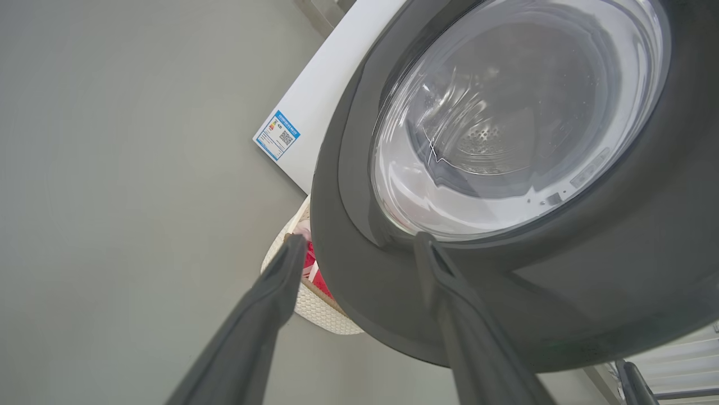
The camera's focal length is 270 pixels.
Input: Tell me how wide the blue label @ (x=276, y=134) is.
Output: Measured across, the blue label @ (x=276, y=134) comes to 7.4 centimeters.
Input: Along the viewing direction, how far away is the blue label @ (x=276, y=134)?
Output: The depth of the blue label @ (x=276, y=134) is 64.3 centimeters.
